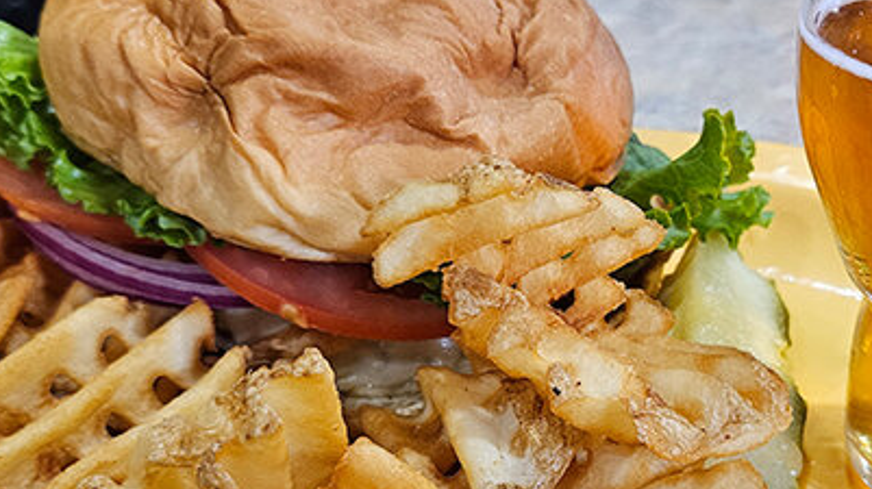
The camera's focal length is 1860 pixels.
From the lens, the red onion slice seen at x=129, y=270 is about 0.317 m away.
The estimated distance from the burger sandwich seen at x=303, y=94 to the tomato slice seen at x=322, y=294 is 0.033 m.
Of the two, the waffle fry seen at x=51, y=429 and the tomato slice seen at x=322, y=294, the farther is the tomato slice.
